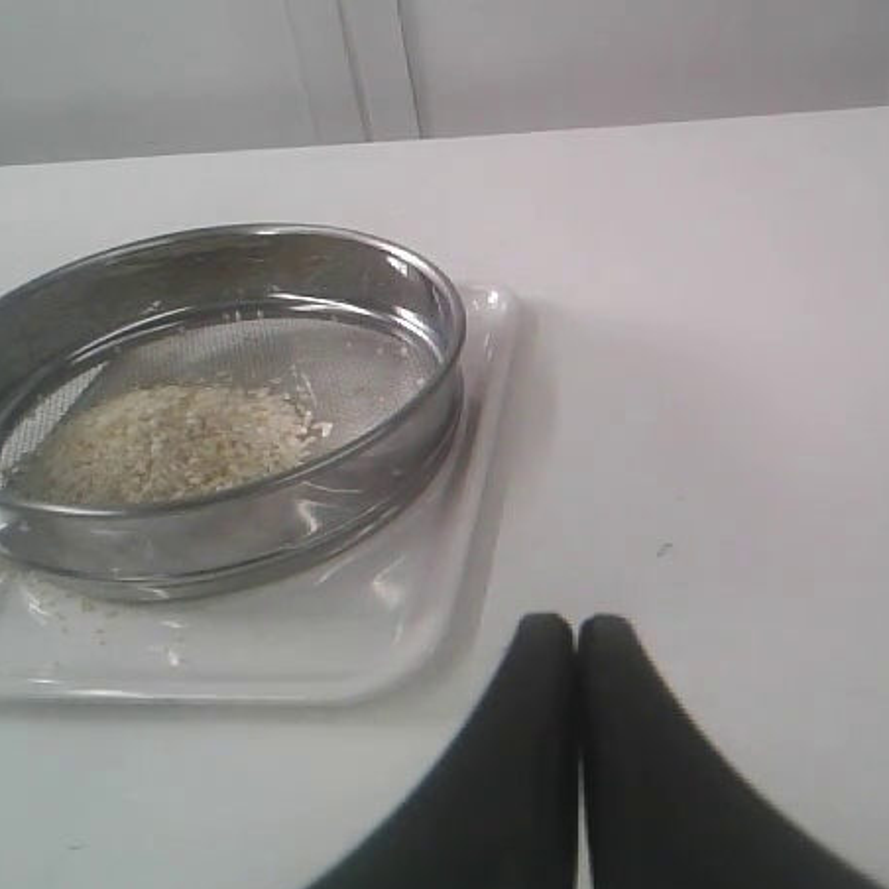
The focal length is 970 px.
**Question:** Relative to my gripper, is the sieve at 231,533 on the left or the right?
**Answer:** Left

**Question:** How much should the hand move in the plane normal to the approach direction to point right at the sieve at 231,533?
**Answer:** 11cm left, then 7cm down

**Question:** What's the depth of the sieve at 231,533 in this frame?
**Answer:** 33cm

